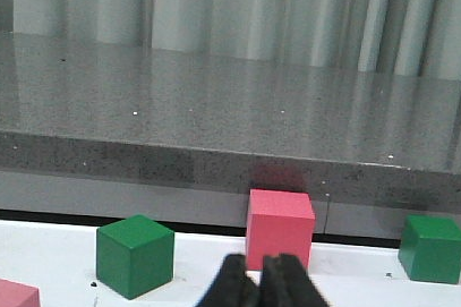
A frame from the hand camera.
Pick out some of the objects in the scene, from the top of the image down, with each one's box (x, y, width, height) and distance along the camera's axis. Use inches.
pink block: [246, 189, 69, 81]; 20.1 in
green block: [96, 215, 78, 84]; 17.6 in

